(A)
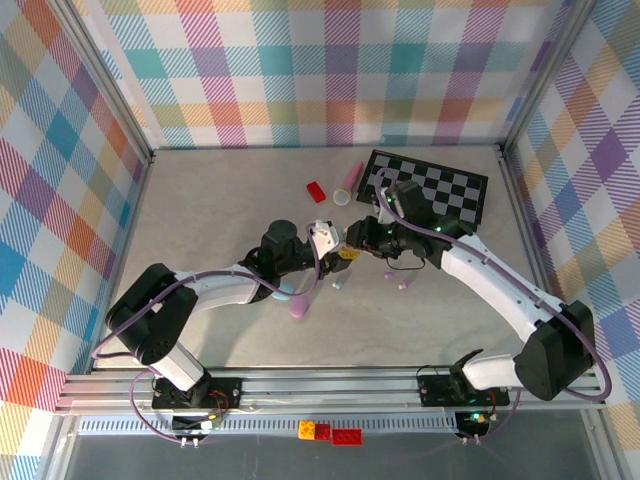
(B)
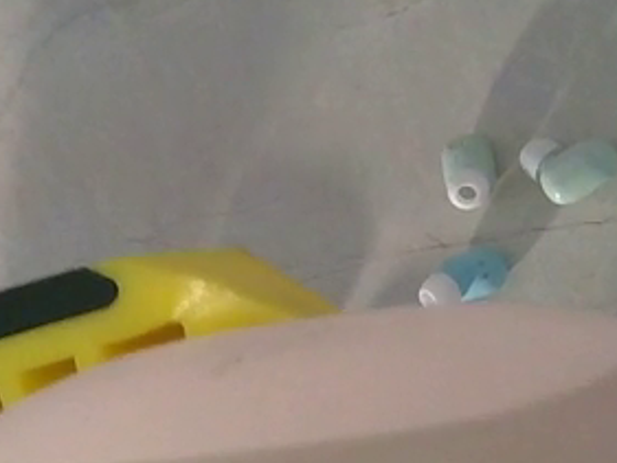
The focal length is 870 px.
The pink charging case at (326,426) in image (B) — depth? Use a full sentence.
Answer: Measured from the camera, the pink charging case at (326,426) in image (B) is 61 mm away.
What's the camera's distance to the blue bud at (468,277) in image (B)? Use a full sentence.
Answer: The camera sees the blue bud at (468,277) in image (B) at a depth of 272 mm.
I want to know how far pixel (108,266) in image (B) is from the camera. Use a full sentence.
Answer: Along the camera's viewing axis, pixel (108,266) in image (B) is 103 mm out.
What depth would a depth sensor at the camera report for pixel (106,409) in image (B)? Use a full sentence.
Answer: Pixel (106,409) in image (B) sits 74 mm from the camera.
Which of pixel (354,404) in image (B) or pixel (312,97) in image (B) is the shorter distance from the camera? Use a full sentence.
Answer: Of the two, pixel (354,404) in image (B) and pixel (312,97) in image (B), the one nearest the camera is pixel (354,404) in image (B).
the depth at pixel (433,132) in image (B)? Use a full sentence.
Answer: Looking through the camera, pixel (433,132) in image (B) is about 294 mm away.
